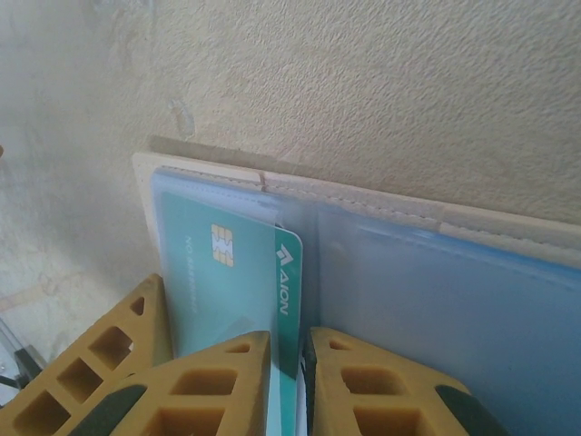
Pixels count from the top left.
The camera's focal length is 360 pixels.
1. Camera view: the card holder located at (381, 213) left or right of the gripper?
Measured against the claw, the card holder located at (381, 213) lies right.
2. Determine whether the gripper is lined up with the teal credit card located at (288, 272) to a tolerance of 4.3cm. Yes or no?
Yes
